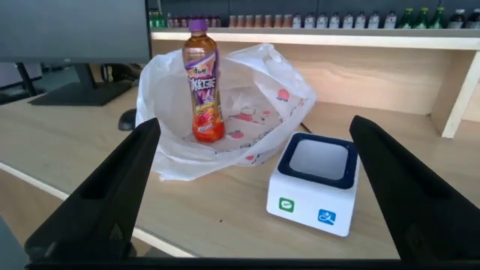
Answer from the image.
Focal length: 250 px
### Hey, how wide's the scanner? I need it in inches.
About 3.8 inches.

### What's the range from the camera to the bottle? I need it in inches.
Estimated at 17.6 inches.

